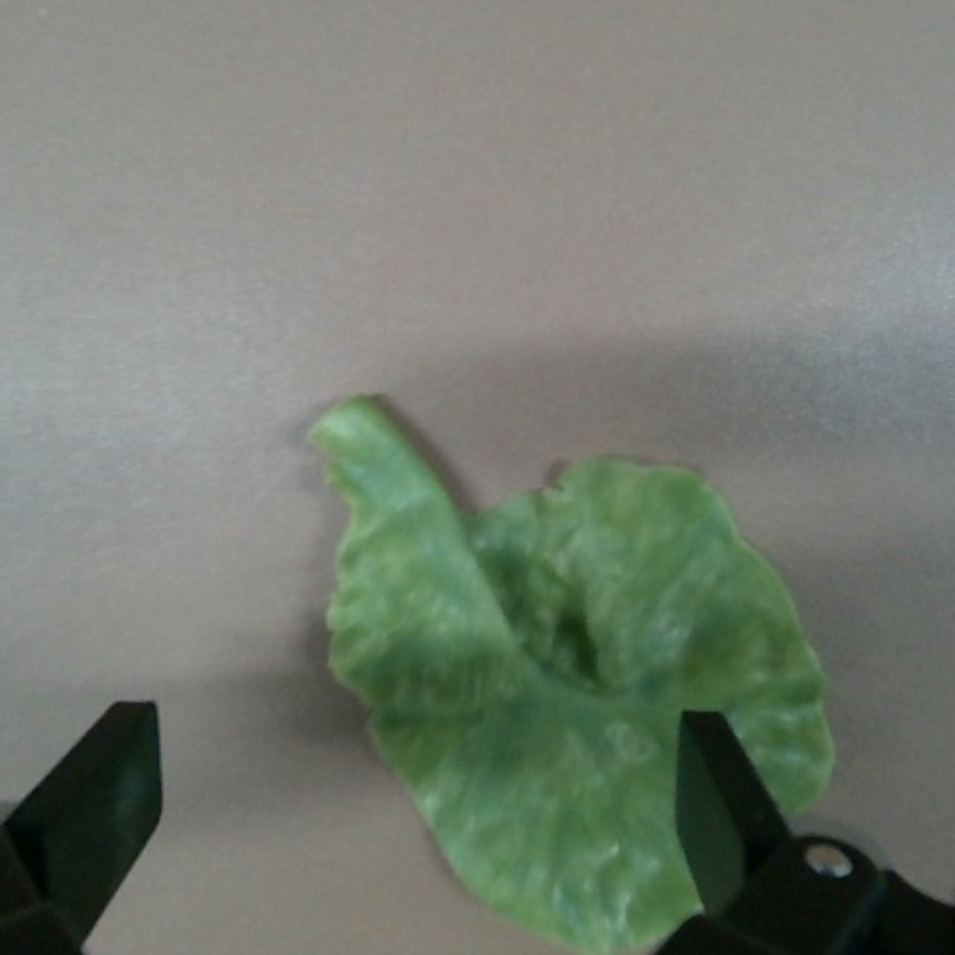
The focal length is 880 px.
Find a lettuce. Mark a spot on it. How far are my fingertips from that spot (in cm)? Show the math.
Where the fingertips would meet: at (420, 752), depth ~ 16.4 cm
Lettuce: at (526, 646), depth ~ 21.1 cm
Ahead = object depth - fingertip depth = 21.1 - 16.4 = 4.7 cm
Right of the fingertips ~ 2.2 cm
Down from the fingertips ~ -0.8 cm
Distance = sqrt(ahead**2 + right**2 + down**2) = sqrt(4.7**2 + 2.2**2 + (-0.8)**2) = 5.3 cm
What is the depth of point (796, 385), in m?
0.217
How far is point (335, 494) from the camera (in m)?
0.214
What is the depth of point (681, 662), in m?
0.211
